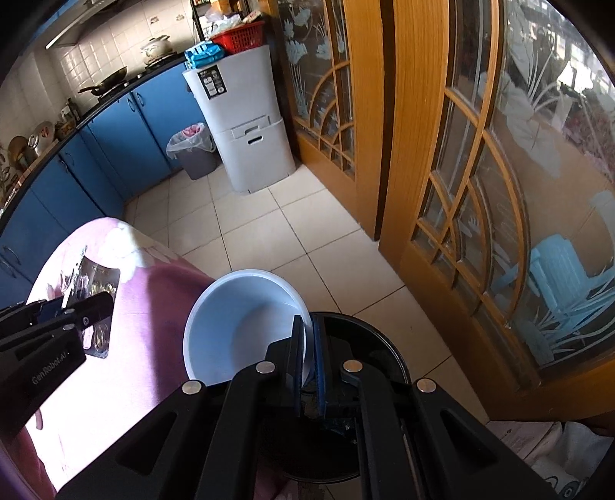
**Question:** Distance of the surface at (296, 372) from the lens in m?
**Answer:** 0.078 m

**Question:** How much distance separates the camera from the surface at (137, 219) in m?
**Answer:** 1.263 m

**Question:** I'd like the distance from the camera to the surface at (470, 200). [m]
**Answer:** 0.366 m

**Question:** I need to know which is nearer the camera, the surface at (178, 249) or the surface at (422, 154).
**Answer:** The surface at (422, 154)

